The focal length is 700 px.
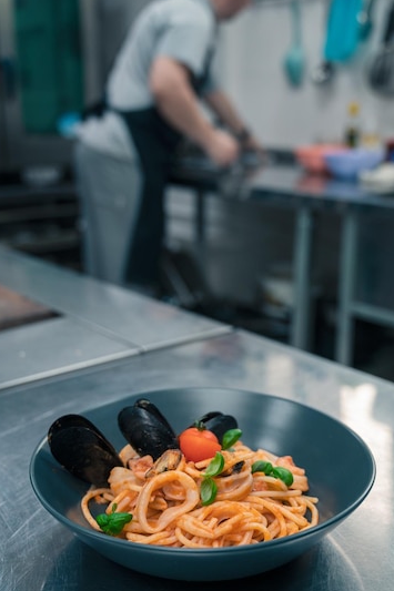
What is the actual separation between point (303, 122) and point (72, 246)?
1481mm

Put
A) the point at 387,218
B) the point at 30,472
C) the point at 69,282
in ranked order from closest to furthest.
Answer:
the point at 30,472, the point at 69,282, the point at 387,218

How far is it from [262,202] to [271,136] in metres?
1.43

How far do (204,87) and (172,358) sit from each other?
258cm

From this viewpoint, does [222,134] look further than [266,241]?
No

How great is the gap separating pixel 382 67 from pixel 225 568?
124 inches

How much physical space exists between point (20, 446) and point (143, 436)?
0.25m

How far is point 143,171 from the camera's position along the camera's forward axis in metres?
3.09

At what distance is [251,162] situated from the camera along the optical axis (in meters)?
3.74

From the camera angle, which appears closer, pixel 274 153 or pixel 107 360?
pixel 107 360

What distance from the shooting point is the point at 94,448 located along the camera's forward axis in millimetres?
789

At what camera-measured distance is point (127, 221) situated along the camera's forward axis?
3.19 metres

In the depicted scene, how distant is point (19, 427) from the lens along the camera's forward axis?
3.35ft

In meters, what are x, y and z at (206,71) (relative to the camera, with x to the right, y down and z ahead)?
(0.05, -1.06, 3.33)

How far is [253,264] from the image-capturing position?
13.9 feet

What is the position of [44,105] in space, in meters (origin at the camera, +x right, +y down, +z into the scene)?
(-0.92, -1.15, 4.29)

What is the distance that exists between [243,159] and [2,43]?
1525 mm

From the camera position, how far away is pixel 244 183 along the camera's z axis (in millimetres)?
2969

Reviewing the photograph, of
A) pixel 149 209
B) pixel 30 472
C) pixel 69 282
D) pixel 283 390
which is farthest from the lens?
pixel 149 209

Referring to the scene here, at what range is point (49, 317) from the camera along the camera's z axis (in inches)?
60.3

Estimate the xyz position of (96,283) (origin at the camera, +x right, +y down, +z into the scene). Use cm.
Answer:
(-26, -3, 182)

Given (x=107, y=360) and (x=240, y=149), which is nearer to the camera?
(x=107, y=360)

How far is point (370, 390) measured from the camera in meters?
1.13
